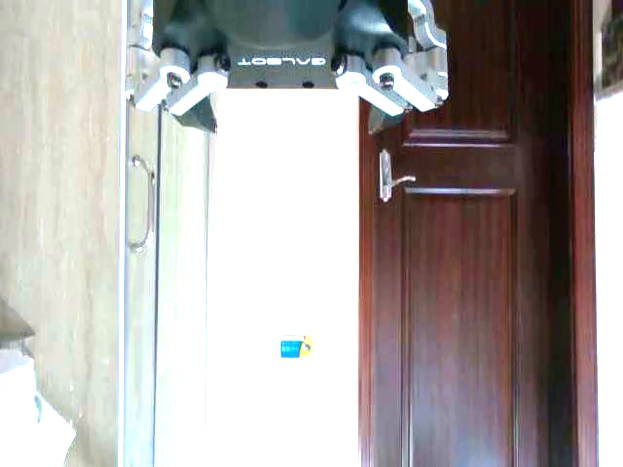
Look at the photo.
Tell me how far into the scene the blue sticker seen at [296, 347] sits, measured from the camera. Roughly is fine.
About 116 centimetres.
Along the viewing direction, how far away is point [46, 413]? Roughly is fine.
I'd estimate 43 centimetres.
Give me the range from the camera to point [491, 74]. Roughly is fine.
Roughly 124 centimetres.
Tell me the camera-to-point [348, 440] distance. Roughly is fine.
Maybe 115 centimetres.
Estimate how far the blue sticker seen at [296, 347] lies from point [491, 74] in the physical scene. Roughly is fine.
That's roughly 111 centimetres.
